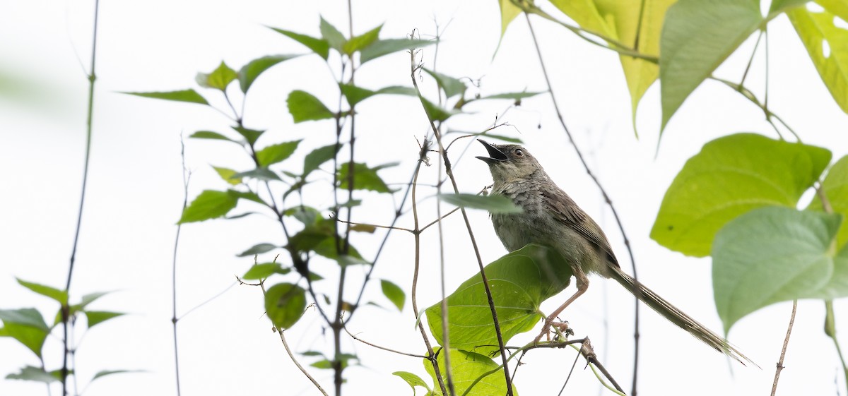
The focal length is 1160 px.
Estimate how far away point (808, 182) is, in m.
0.327
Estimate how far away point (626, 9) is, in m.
0.370
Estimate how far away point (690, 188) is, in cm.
33.1
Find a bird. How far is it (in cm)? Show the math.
Position in the image: (568, 235)
Edges: (476, 157), (751, 362)
Size in the image = √((751 - 476)² + (362 - 157)²) = 343 px
Physical size ≈ 16.5 cm
Distance = focal length · physical size / size in the image = 1160 · 16.5 / 343 = 55.8 cm
